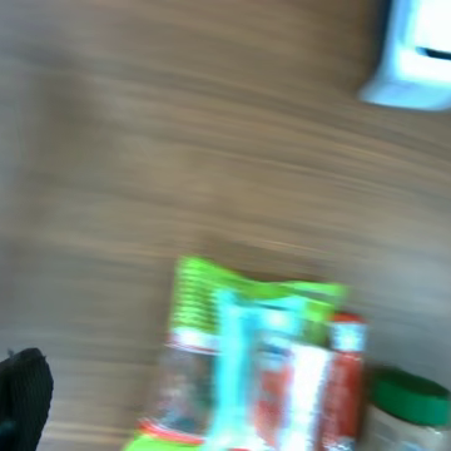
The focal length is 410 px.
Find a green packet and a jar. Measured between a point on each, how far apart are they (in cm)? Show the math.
Green packet: at (177, 419), depth ≈ 31.7 cm
Jar: at (409, 414), depth ≈ 33.4 cm
Gap across the image ≈ 18.8 cm
Depth gap = 33.4 - 31.7 = 1.7 cm
Distance = sqrt(gap across the image^2 + depth gap^2) = sqrt(18.8^2 + 1.7^2) = 18.9 cm
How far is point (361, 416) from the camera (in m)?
0.383
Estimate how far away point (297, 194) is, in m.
0.366
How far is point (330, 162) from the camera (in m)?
0.374
